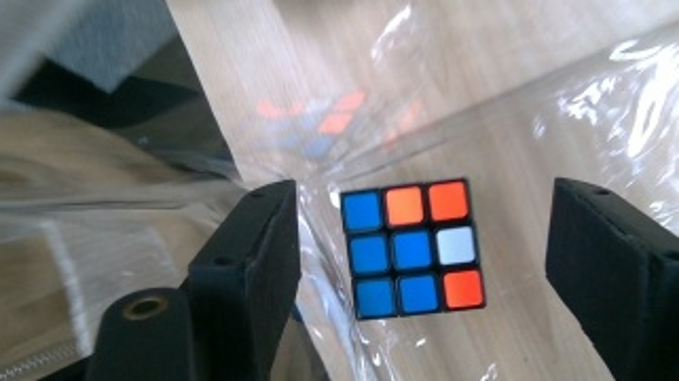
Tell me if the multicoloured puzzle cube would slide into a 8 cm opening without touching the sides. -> Yes.
